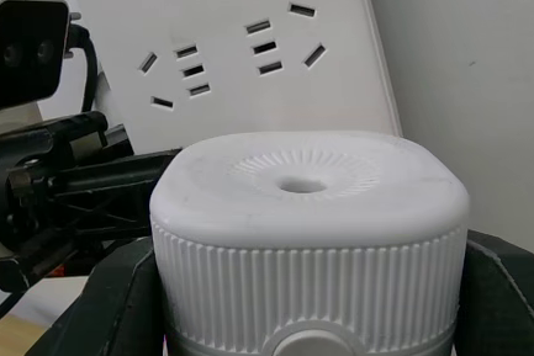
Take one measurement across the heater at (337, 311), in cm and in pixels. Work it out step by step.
Real size ≈ 5.0 cm
Opposite edges: (164, 311), (458, 311)
Size in pixels = 458 - 164 = 294 px
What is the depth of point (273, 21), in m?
0.153
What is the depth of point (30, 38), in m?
0.170
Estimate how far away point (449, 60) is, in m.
0.171
